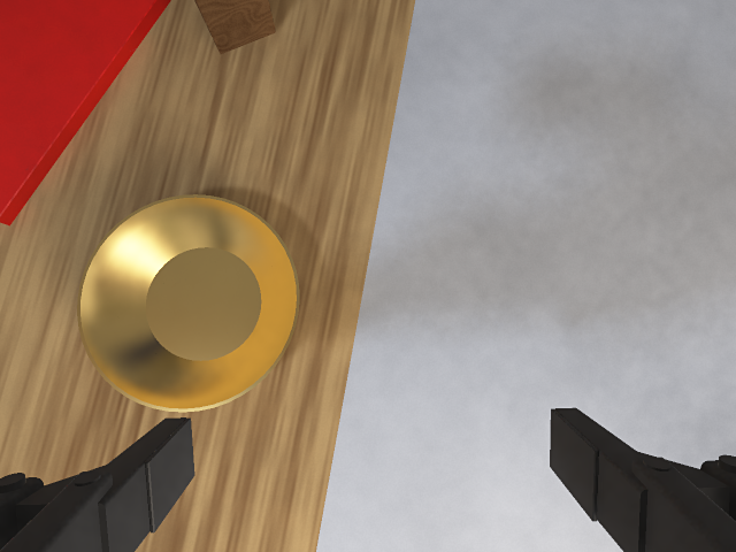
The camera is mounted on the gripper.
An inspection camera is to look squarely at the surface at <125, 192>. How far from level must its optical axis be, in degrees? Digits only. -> 90
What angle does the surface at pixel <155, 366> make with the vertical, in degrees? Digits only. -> 49
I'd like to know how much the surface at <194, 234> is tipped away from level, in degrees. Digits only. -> 40
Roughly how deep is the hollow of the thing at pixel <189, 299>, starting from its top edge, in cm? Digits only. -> 1.9
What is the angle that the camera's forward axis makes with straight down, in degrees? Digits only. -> 9
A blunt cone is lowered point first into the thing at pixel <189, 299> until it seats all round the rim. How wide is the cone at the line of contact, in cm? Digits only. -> 9.3
